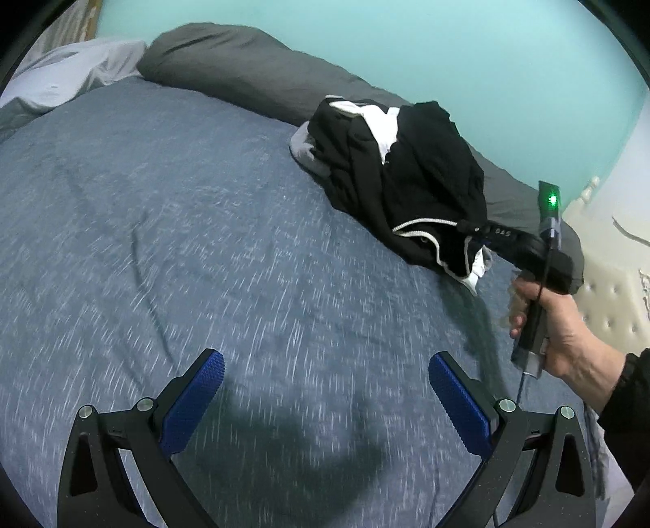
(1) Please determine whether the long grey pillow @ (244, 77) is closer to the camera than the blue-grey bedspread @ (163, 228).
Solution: No.
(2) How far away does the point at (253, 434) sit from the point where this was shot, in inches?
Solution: 5.6
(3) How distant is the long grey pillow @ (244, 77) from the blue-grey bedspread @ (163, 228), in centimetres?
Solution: 46.9
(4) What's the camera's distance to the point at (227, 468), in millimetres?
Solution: 119
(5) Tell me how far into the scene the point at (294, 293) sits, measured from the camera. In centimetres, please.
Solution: 23.6
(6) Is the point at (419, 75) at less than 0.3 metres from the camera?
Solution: No.
